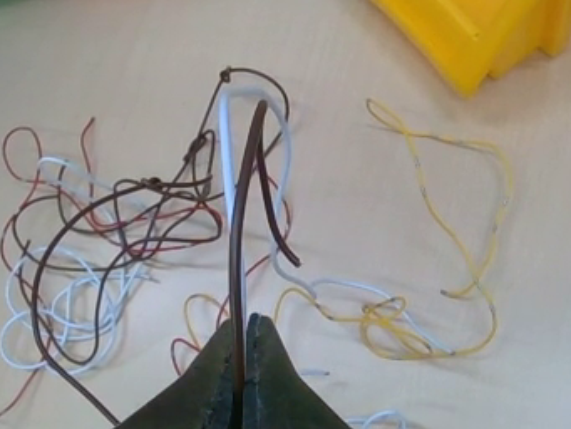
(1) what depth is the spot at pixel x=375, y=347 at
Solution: 30.9 cm.
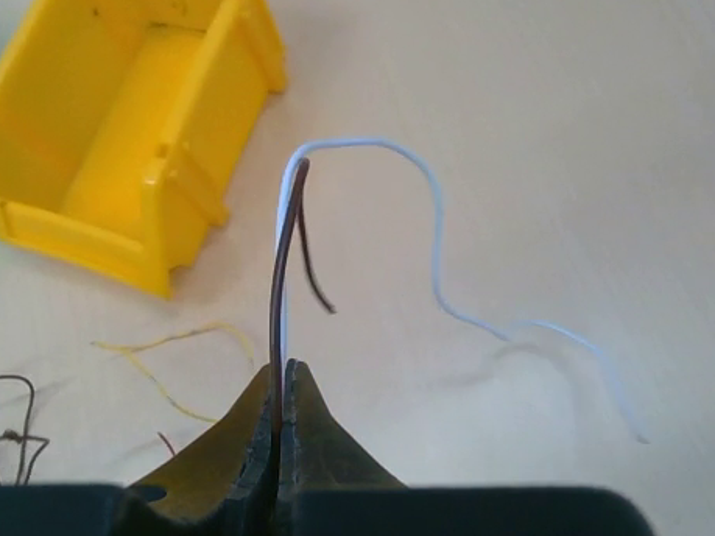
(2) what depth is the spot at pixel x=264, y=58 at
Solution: 33.1 cm.
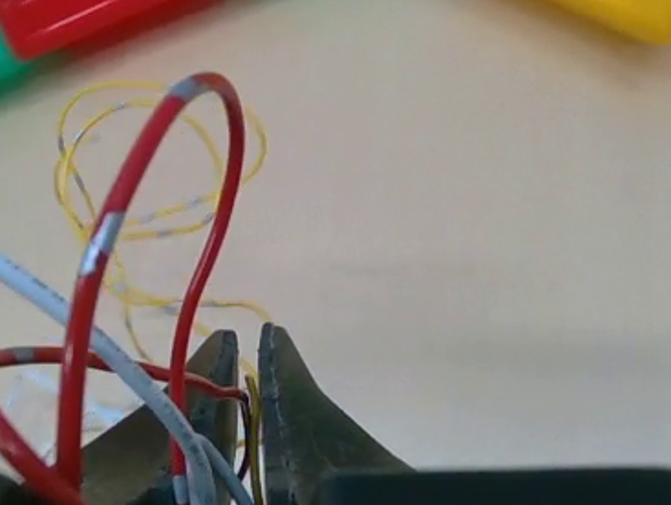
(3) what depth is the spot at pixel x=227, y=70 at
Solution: 34.6 cm.
